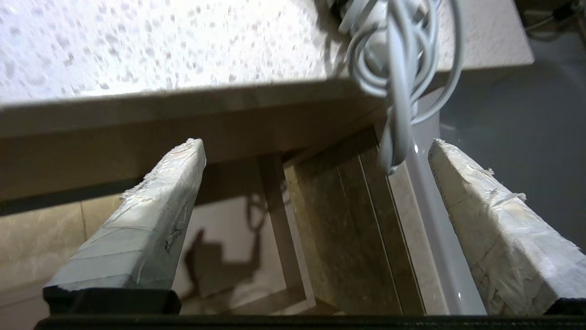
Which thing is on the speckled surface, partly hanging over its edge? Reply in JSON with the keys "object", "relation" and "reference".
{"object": "pale cable", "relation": "on", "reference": "speckled surface"}

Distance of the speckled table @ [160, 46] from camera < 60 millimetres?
Nope

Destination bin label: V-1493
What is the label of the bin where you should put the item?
The destination bin's label is V-1493.

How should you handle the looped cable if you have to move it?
Grip it gently and lift it slowly, so the loops don't snag or get pulled tight.

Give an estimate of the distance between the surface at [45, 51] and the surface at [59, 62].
Roughly 6 millimetres

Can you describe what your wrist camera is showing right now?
My two gripper fingers, wrapped in worn, pale tape, are open on either side of the view. Between them is the edge of a speckled, light-coloured surface with a bundle of pale cable at it, and part of the cable hangs down. Below the edge is a darker area with brownish panels and a shadow.

